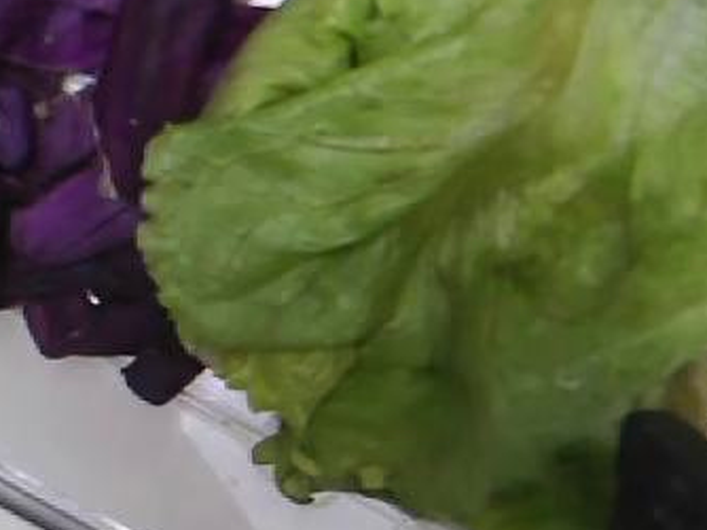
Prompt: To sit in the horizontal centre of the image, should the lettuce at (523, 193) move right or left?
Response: left

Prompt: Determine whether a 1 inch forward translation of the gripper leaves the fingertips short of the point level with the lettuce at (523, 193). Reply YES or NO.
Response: YES

